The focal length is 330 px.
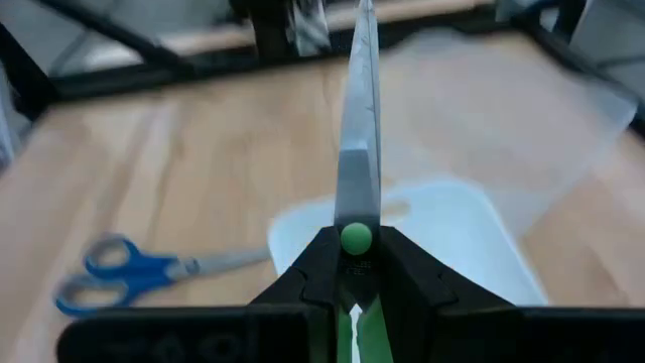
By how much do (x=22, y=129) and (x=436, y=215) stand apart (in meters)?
0.55

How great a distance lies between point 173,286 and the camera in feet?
0.90

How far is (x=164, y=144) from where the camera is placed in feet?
1.33

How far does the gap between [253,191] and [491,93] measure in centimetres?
30.3

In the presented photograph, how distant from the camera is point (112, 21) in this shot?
1.401 feet

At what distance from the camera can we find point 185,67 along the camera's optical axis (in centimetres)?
47.8

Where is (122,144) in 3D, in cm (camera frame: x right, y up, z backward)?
(-26.1, 4.9, -41.7)

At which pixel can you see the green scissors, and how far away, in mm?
(355, 203), 101 mm

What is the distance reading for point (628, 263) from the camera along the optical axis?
24.0 centimetres

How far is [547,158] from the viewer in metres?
0.32

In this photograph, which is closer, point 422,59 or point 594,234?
point 594,234

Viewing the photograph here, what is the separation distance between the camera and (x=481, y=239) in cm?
20.1

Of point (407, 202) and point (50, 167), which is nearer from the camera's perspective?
point (407, 202)

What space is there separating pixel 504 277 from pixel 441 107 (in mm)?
251

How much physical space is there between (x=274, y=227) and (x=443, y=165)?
19.8 cm

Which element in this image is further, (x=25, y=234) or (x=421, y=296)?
(x=25, y=234)

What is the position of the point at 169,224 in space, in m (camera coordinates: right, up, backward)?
(-0.153, -0.041, -0.321)

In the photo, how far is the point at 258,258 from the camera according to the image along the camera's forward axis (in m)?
0.28
